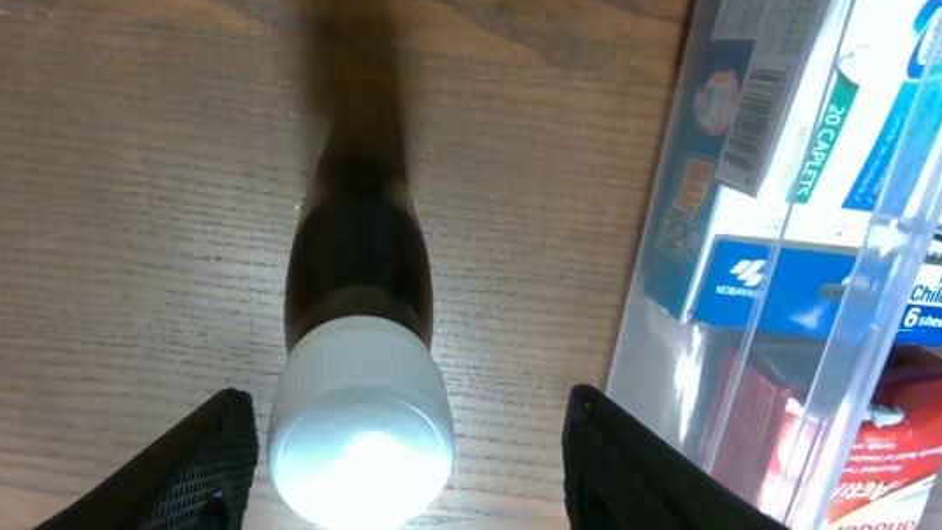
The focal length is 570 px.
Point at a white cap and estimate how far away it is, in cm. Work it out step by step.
Position in the image: (361, 418)
Opposite edges: (270, 423), (451, 423)
Size in the image = 451 - 270 = 181 px
Actual size ≈ 2.8 cm
Depth = focal length · actual size / size in the image = 570 · 2.8 / 181 = 8.8 cm
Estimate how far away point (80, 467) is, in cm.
21.5
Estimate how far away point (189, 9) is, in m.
0.170
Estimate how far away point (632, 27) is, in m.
0.181
